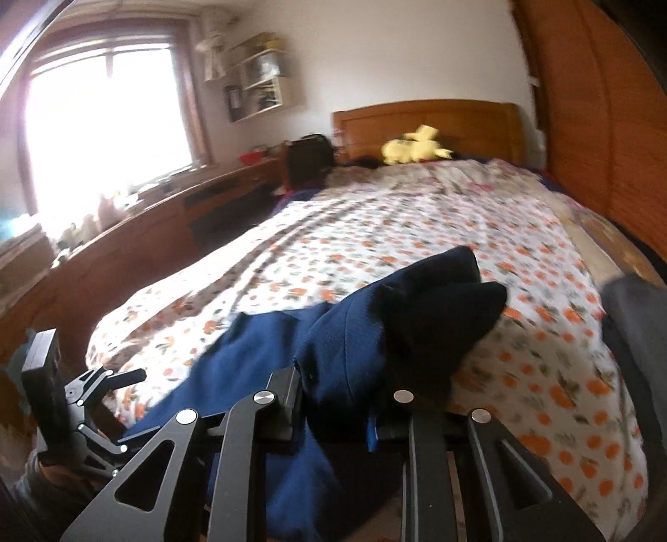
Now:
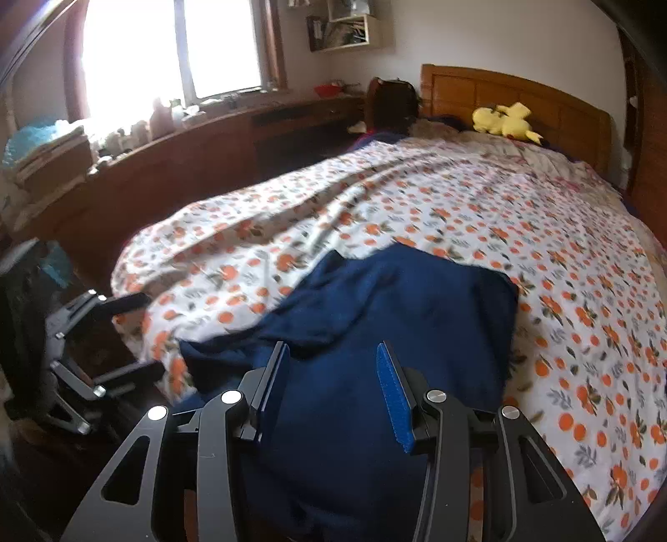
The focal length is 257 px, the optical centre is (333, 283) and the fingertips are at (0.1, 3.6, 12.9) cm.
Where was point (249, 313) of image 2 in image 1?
[183, 367]
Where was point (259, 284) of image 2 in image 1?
[191, 346]
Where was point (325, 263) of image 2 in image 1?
[235, 323]
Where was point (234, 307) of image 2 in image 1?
[174, 364]
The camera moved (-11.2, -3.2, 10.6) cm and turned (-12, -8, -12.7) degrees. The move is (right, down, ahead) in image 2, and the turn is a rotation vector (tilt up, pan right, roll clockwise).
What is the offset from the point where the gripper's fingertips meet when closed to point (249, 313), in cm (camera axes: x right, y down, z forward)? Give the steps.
Match in image 1: (183, 367)
Lens distortion: too large to triangulate
Estimated depth ≈ 31.3 cm
Right of the camera ≈ -10.7 cm
Down from the camera ≈ 3.9 cm
From the fingertips = (right, down, depth) - fingertips = (-10.7, 3.9, 31.3) - (0.1, 3.6, 12.9) = (-10.8, 0.3, 18.4) cm
Is that point where the fingertips would close? no
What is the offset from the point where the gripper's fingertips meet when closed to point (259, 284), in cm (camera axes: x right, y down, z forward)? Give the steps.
Match in image 1: (191, 346)
Lens distortion: too large to triangulate
Estimated depth ≈ 35.9 cm
Right of the camera ≈ -10.7 cm
Down from the camera ≈ 0.2 cm
From the fingertips = (right, down, depth) - fingertips = (-10.7, 0.2, 35.9) - (0.1, 3.6, 12.9) = (-10.8, -3.4, 23.0) cm
Is that point where the fingertips would close? no
